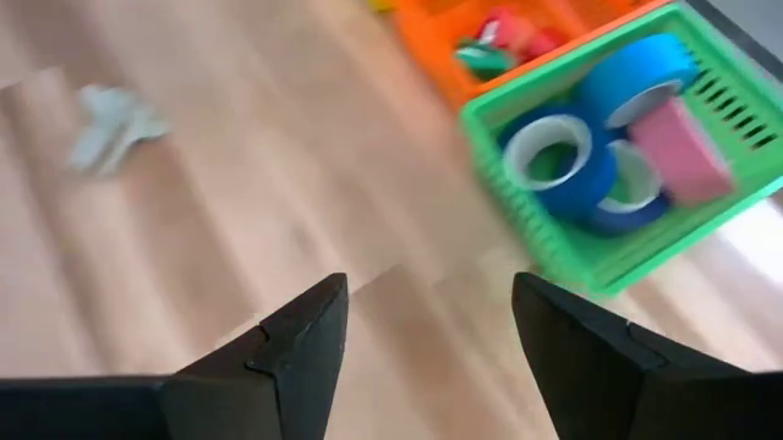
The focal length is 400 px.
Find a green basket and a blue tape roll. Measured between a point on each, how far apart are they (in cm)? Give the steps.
Green basket: pixel (749, 109), depth ≈ 21.7 cm
Blue tape roll: pixel (645, 73), depth ≈ 20.3 cm
Gap across the image ≈ 6.8 cm
Depth gap = 21.7 - 20.3 = 1.4 cm
Total distance = sqrt(gap across the image^2 + depth gap^2) = sqrt(6.8^2 + 1.4^2) = 6.9 cm
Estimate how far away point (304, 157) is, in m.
0.25
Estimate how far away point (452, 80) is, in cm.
23.1
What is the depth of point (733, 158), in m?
0.22
